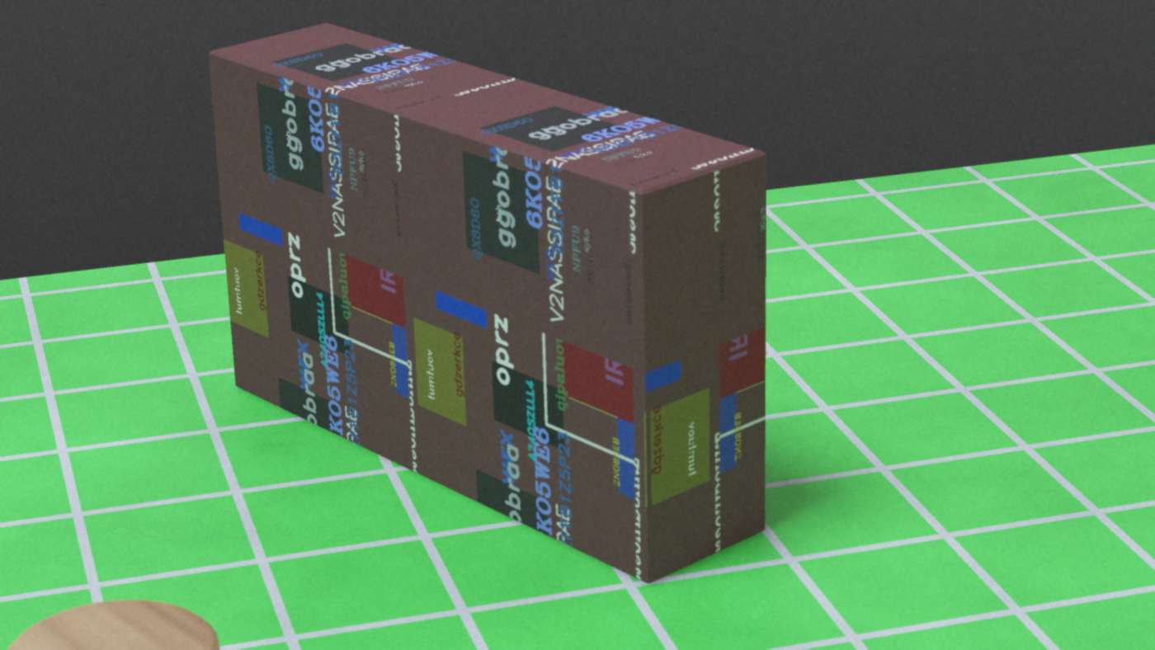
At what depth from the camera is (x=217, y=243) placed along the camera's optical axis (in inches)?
126.21

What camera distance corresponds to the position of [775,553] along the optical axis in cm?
60.0

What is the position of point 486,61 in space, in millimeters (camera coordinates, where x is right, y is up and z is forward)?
(-143, 414, 3956)

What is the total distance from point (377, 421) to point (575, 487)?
0.077 m

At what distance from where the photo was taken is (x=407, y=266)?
62.3 centimetres

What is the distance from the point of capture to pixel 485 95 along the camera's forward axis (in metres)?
0.620

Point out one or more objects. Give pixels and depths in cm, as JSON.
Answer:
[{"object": "box", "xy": [501, 289], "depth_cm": 59.7}]

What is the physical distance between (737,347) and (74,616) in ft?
0.604

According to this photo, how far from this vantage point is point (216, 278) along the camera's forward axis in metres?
0.781

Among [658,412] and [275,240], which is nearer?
[658,412]

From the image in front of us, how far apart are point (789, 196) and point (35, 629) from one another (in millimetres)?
427

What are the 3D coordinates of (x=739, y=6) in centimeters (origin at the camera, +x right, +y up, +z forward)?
(27.3, 53.6, 423.2)

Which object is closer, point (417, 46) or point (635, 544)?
point (635, 544)

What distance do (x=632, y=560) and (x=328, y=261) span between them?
12.1 centimetres

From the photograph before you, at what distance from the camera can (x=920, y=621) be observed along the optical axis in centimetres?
56.7

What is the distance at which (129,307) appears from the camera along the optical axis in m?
0.760

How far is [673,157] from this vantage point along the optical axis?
571mm
